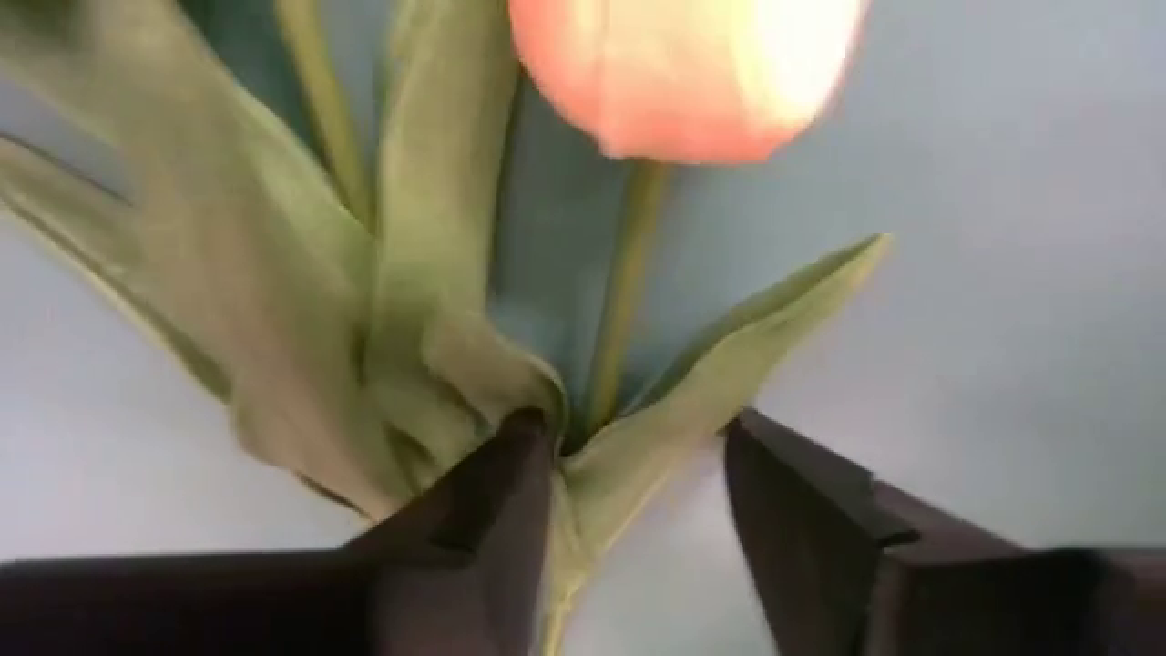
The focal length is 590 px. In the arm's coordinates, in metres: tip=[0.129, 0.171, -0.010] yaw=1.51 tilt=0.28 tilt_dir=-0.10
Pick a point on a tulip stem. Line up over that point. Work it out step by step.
Tulip stem: pixel (625, 263)
Where the gripper would land: (652, 427)
Gap right in the image ~ -0.006 m
Gap up in the image ~ 0.031 m
Image right, in the arm's axes = (cos(yaw), sin(yaw)) = (cos(1.51), sin(1.51)) = (0.061, 0.998)
Image up, in the arm's axes = (-sin(yaw), cos(yaw)) = (-0.998, 0.061)
Move = gap right * image right + gap up * image up = -0.006 * (0.061, 0.998) + 0.031 * (-0.998, 0.061) = (-0.031, -0.004) m
Goal = tip + move = (0.129, 0.171) + (-0.031, -0.004) = (0.098, 0.167) m
Length of the move = sqrt((-0.031)**2 + (-0.004)**2) = 0.031 m
Lined up before moving (within 0.02 m)? 0.031 >= 0.02, so no
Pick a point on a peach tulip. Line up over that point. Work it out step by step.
Peach tulip: pixel (689, 81)
Where the gripper would land: (652, 427)
Gap right in the image ~ -0.001 m
Gap up in the image ~ 0.063 m
Image right, in the arm's axes = (cos(yaw), sin(yaw)) = (cos(1.51), sin(1.51)) = (0.061, 0.998)
Image up, in the arm's axes = (-sin(yaw), cos(yaw)) = (-0.998, 0.061)
Move = gap right * image right + gap up * image up = -0.001 * (0.061, 0.998) + 0.063 * (-0.998, 0.061) = (-0.063, 0.003) m
Goal = tip + move = (0.129, 0.171) + (-0.063, 0.003) = (0.066, 0.174) m
Length of the move = sqrt((-0.063)**2 + 0.003**2) = 0.063 m
Lined up before moving (within 0.02 m)? 0.063 >= 0.02, so no
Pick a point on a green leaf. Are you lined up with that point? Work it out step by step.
Green leaf: pixel (450, 57)
Where the gripper would land: (652, 427)
Gap right in the image ~ -0.031 m
Gap up in the image ~ 0.061 m
Image right, in the arm's axes = (cos(yaw), sin(yaw)) = (cos(1.51), sin(1.51)) = (0.061, 0.998)
Image up, in the arm's axes = (-sin(yaw), cos(yaw)) = (-0.998, 0.061)
Move = gap right * image right + gap up * image up = -0.031 * (0.061, 0.998) + 0.061 * (-0.998, 0.061) = (-0.063, -0.027) m
Goal = tip + move = (0.129, 0.171) + (-0.063, -0.027) = (0.066, 0.144) m
Length of the move = sqrt((-0.063)**2 + (-0.027)**2) = 0.069 m
Lined up (within 0.02 m)? 0.069 >= 0.02, so no
